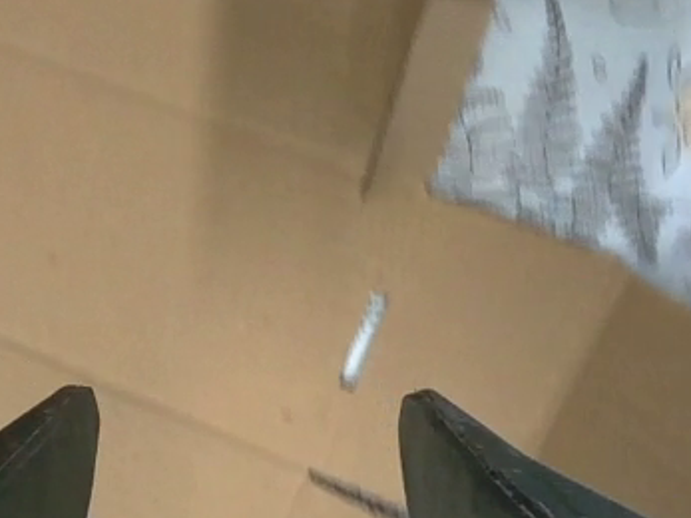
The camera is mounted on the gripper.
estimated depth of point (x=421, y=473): 13.4 cm
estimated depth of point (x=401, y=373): 24.1 cm
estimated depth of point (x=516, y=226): 22.5 cm
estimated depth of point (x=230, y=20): 22.6 cm
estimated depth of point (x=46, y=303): 25.7 cm
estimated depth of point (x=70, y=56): 23.6 cm
